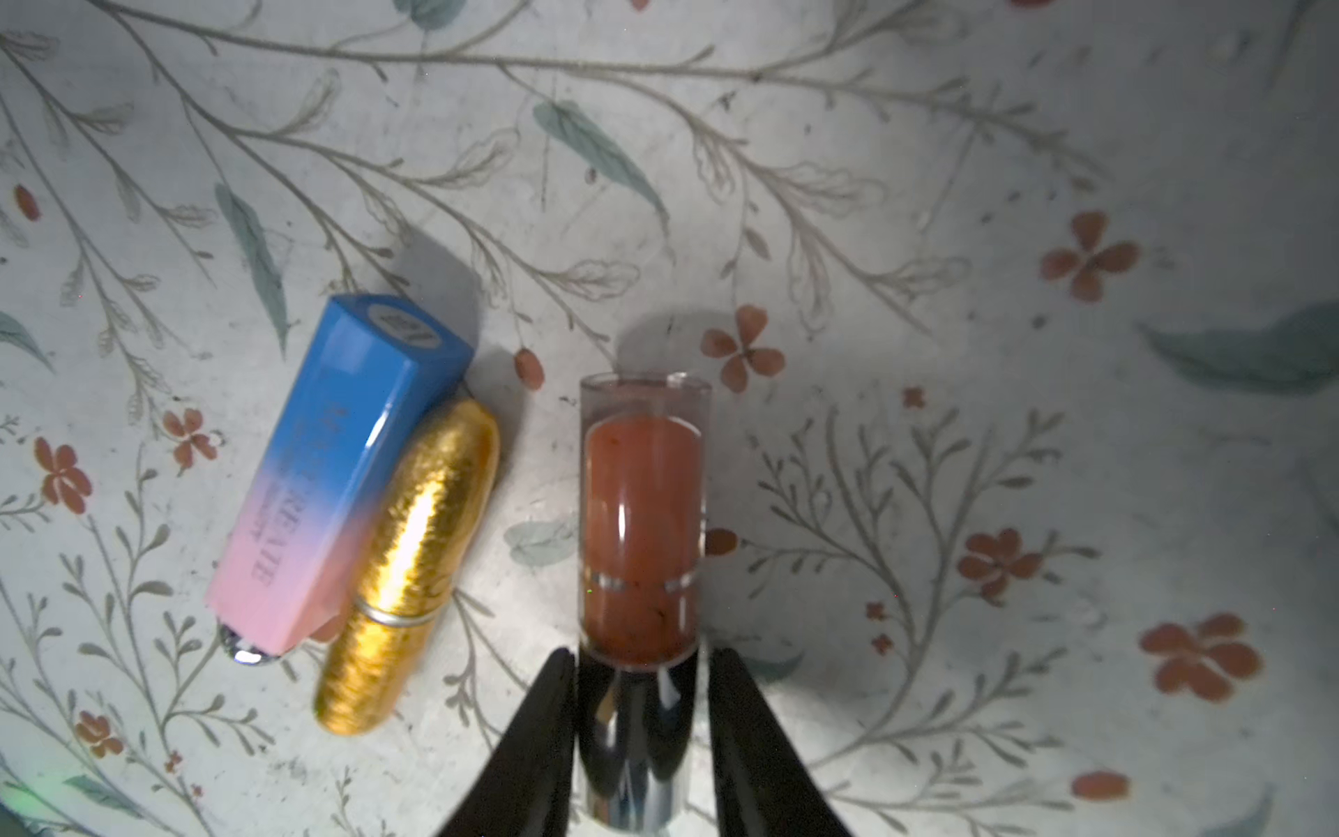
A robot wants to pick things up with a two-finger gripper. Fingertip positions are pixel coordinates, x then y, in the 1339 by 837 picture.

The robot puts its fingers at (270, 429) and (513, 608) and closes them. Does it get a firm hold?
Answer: Yes

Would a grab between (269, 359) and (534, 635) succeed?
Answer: Yes

